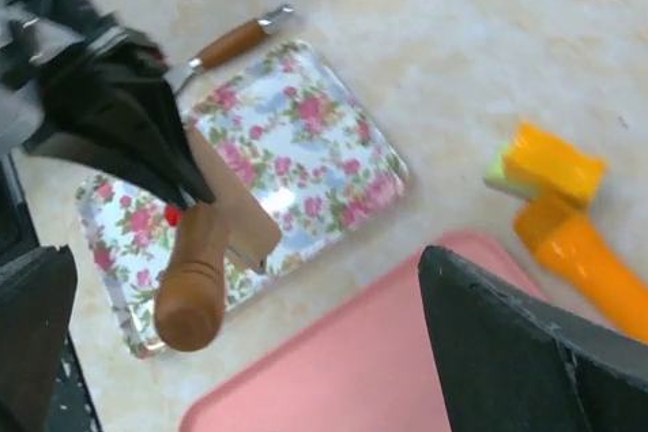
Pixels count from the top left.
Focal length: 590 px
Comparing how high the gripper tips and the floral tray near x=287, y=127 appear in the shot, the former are lower.
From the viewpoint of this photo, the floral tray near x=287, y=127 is 23 inches away.
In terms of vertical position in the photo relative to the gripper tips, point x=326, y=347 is further down.
